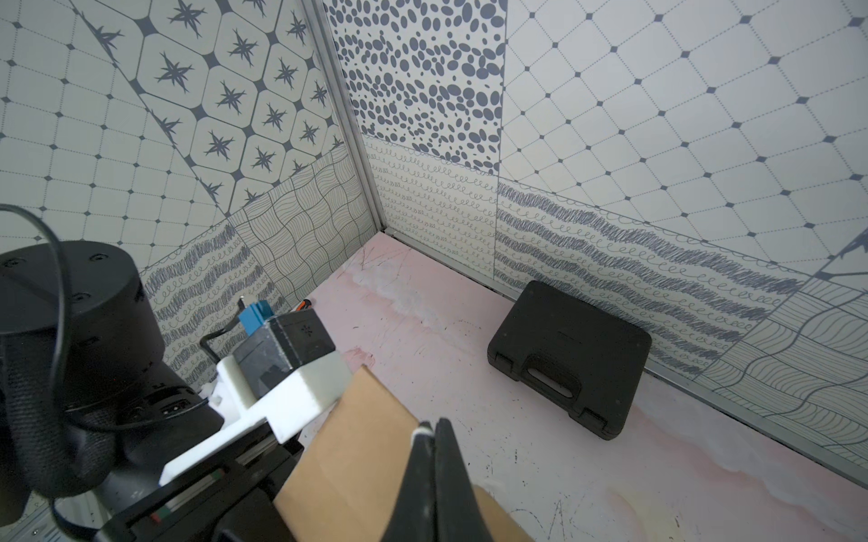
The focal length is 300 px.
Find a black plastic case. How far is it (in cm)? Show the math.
Location: (568, 356)
Edge pixels: (547, 399), (604, 311)
Apparent size = sqrt((604 - 547)**2 + (399 - 311)**2) = 105 px
Actual size ~ 19.0 cm
Depth = focal length * actual size / apparent size = 300 * 19.0 / 105 = 54.3 cm
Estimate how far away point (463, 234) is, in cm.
71.9
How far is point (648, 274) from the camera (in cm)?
48.1
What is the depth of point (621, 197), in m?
0.436
